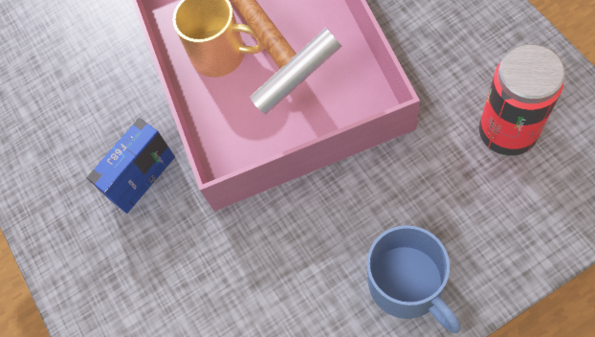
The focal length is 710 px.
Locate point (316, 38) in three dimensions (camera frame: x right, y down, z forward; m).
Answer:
(0.020, -0.137, 0.747)

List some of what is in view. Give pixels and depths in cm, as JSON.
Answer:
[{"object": "mug", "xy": [410, 275], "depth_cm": 78.4}, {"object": "hammer", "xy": [271, 37], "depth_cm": 78.7}, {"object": "box", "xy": [132, 166], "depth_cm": 79.6}]

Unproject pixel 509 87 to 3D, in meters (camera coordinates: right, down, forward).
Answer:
(0.206, -0.079, 0.702)

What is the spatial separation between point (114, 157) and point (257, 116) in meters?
0.187

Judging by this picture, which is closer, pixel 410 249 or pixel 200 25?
pixel 410 249

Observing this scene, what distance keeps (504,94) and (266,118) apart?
0.291 meters

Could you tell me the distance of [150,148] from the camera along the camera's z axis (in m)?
0.809

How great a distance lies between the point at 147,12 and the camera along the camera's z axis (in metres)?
0.953

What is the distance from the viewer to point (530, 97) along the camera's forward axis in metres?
0.696

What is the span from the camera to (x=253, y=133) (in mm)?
869

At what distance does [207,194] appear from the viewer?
31.06 inches

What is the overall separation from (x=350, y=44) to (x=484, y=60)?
164 mm

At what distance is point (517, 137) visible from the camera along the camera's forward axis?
2.539 ft

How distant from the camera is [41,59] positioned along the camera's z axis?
94.8cm

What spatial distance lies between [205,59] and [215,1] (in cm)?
7.3

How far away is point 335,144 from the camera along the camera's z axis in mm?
799
